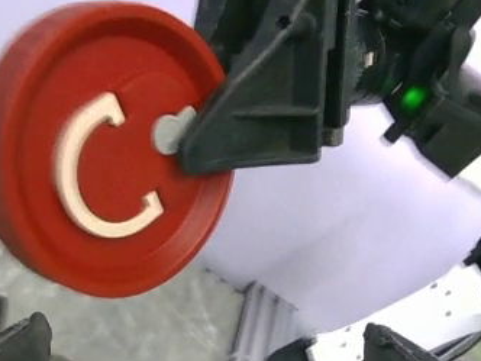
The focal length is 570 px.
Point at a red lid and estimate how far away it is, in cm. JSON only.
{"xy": [102, 212], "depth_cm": 22.2}
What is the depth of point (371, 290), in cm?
91.0
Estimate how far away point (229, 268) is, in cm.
93.3
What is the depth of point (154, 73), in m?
0.22
